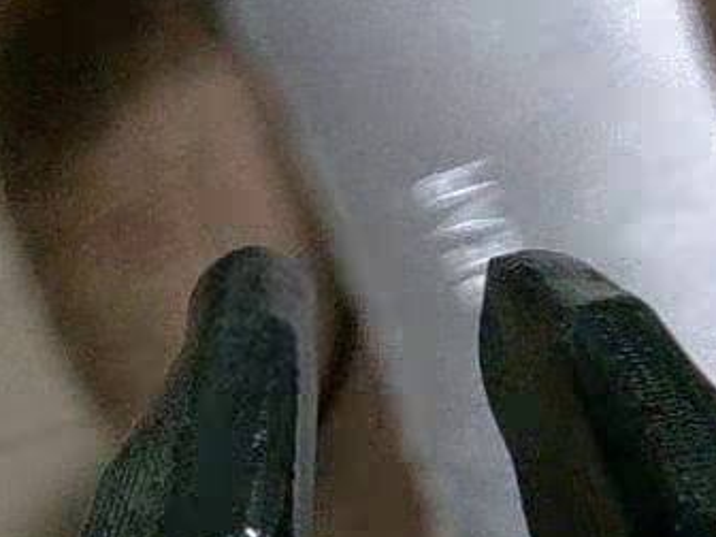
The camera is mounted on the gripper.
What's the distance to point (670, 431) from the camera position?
6.5 centimeters
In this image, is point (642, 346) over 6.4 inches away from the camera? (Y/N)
N
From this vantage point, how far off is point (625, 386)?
6.9 centimeters
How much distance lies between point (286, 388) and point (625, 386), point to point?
2.7 centimeters
